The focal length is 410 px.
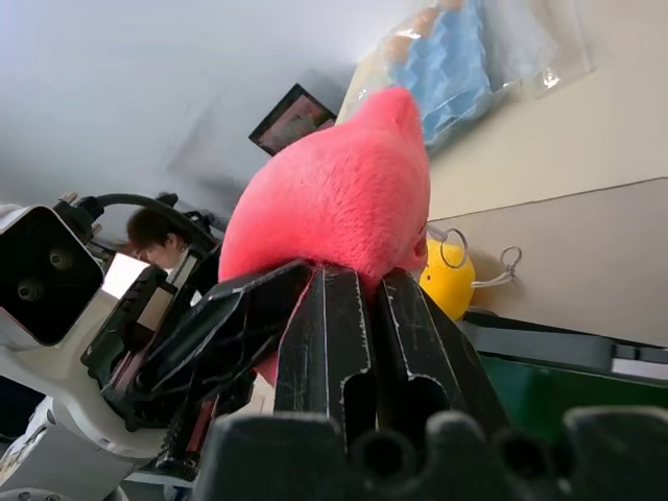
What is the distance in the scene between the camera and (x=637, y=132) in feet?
0.860

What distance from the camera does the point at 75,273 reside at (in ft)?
0.516

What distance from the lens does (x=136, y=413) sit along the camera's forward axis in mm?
140

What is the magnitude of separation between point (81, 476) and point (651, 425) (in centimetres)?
22.0

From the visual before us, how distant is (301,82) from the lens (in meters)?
0.868

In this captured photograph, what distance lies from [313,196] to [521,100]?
1.123 ft

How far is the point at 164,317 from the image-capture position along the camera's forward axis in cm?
14.8

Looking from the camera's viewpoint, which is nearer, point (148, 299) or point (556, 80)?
point (148, 299)

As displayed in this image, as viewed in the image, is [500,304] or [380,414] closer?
[380,414]

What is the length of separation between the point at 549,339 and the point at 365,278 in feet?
0.426

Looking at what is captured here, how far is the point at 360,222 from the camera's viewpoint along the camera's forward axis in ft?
0.283

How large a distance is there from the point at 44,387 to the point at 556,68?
40.5cm

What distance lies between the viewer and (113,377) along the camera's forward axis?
0.139 metres

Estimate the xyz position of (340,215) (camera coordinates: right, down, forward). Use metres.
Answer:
(0.003, -0.008, 0.093)

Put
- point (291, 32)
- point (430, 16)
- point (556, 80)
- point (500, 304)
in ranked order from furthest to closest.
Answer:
1. point (291, 32)
2. point (430, 16)
3. point (556, 80)
4. point (500, 304)

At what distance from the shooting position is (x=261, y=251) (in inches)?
4.36

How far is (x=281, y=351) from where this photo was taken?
0.068m

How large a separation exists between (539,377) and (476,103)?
28.2 cm

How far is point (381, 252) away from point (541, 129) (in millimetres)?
313

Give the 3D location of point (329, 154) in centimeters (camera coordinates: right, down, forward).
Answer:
(0.0, -2.3, 9.8)

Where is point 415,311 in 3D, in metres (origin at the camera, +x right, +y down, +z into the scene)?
(0.015, 0.011, 0.072)

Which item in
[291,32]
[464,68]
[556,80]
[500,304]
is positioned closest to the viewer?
[500,304]

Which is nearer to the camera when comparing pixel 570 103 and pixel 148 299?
pixel 148 299
